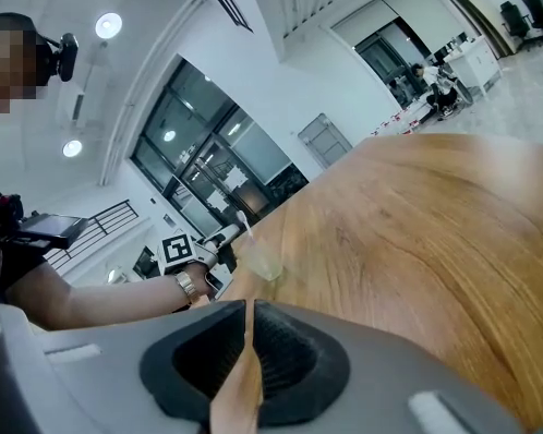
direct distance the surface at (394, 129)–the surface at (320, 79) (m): 1.37
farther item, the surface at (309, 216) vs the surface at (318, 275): surface at (309, 216)
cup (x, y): (261, 264)
